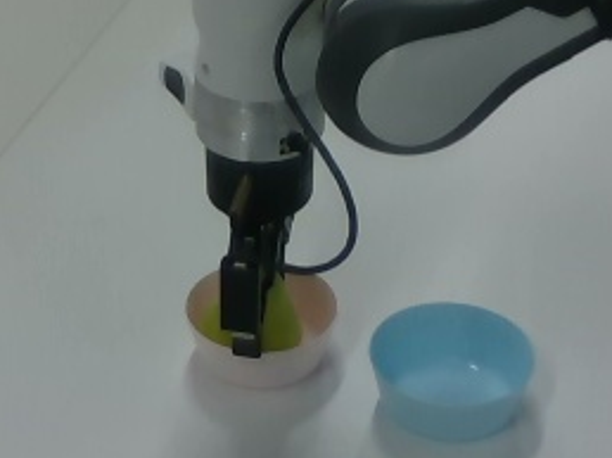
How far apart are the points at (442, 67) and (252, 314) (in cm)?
25.8
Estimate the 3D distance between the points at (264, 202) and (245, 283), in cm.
5.6
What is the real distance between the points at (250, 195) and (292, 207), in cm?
3.3
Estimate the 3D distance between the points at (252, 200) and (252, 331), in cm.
9.3
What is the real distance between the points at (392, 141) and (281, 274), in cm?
29.5
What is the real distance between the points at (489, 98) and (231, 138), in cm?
18.6
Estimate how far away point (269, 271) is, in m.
1.01
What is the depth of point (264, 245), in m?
0.99
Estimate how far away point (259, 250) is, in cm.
98.8
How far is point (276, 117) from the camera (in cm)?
91.6
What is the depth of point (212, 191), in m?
0.98
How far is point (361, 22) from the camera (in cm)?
80.0
